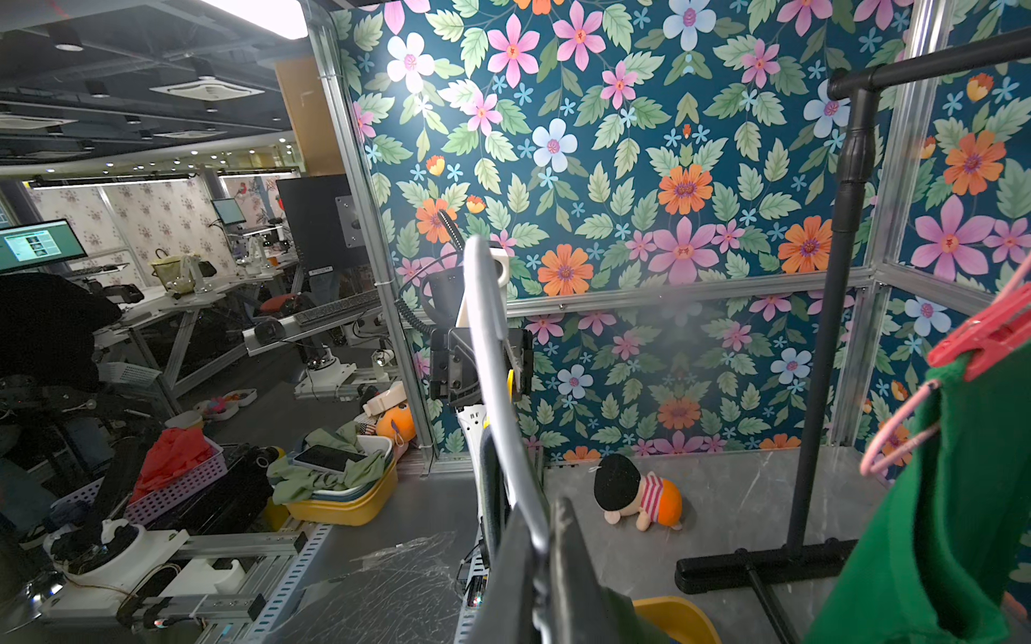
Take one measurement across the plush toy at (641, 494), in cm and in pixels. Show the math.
True size ~ 17.2 cm
Edge pixels: (594, 484), (682, 504)
Size in pixels = sqrt((682 - 594)**2 + (504 - 484)**2) = 90 px
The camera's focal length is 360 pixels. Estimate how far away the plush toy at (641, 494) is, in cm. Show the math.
Depth = focal length * true size / size in pixels = 360 * 17.2 / 90 = 68.8 cm
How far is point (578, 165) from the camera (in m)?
0.72
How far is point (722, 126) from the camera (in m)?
0.67
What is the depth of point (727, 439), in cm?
93.3
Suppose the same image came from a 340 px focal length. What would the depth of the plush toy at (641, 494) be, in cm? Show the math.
Depth = focal length * true size / size in pixels = 340 * 17.2 / 90 = 65.0 cm
